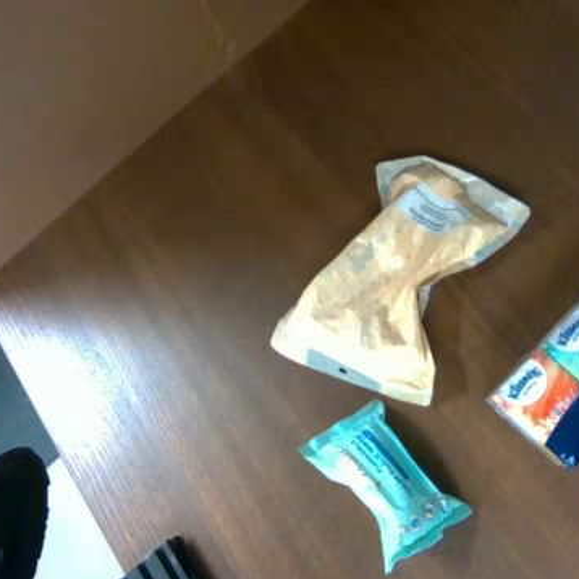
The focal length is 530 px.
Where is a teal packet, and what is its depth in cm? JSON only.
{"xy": [356, 452], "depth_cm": 40.8}
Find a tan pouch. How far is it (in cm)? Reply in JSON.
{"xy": [348, 332], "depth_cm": 44.2}
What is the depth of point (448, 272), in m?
0.451
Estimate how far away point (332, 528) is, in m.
0.436
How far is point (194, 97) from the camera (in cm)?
57.4
